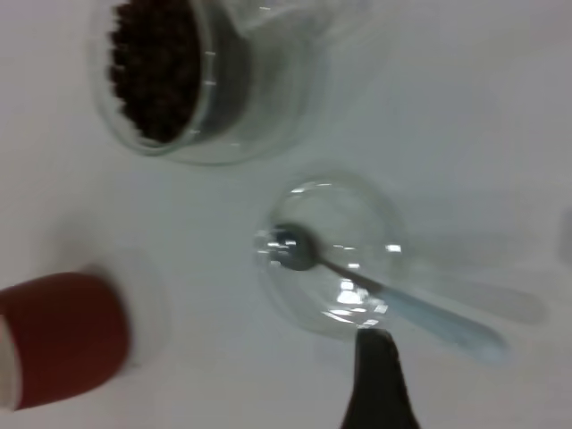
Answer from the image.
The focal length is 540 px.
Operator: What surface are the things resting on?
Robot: A plain white or pale grey surface
Operator: depth of point (198, 105)
Robot: 24.5 centimeters
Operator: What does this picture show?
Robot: It shows a spoon on a clear dish, with a glass cup of dark brown bits and a red cup-like object nearby.
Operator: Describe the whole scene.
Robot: A spoon with a dark bowl and a pale blue-grey handle rests across a small clear dish in the middle of a white surface. At the top left is a clear glass cup holding dark brown bits that look like coffee beans or granules, and at the lower left is a red cup-like object lying on its side. A dark shape, probably part of the gripper, pokes in at the bottom edge, and the picture is a little blurry.
Operator: Work out how far the point @ (332, 255) is from the camera's viewpoint.
Robot: 30.0 centimeters
